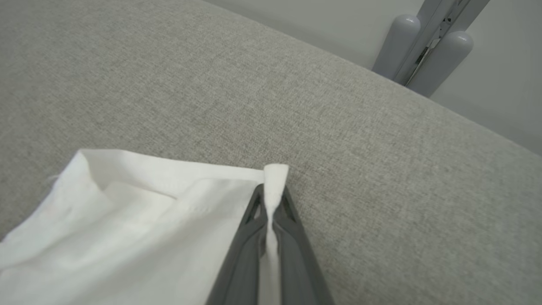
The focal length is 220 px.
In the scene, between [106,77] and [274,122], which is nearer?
[274,122]

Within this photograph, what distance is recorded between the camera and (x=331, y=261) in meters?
0.093

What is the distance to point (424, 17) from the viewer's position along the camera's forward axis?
30.4 centimetres

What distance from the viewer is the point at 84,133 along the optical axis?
0.436 ft

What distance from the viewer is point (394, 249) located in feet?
0.314

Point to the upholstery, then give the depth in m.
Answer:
(382,169), 0.117 m

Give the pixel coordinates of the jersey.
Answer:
(116, 223)

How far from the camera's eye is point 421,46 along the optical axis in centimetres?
33.3

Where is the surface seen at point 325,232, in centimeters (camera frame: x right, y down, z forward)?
(2.5, 3.7, 10.0)

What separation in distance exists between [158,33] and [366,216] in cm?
20.5

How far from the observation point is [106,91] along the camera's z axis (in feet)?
0.490

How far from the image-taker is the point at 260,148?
4.83 inches

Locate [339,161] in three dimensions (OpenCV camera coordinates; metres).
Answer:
(0.037, 0.005, 0.118)

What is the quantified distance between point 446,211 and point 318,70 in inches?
4.49

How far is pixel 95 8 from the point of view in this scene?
0.210 m

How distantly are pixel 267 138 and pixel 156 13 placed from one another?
6.78 inches

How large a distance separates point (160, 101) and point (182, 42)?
0.202 feet

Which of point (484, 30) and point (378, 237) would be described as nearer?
point (378, 237)

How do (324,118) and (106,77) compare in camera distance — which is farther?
(106,77)
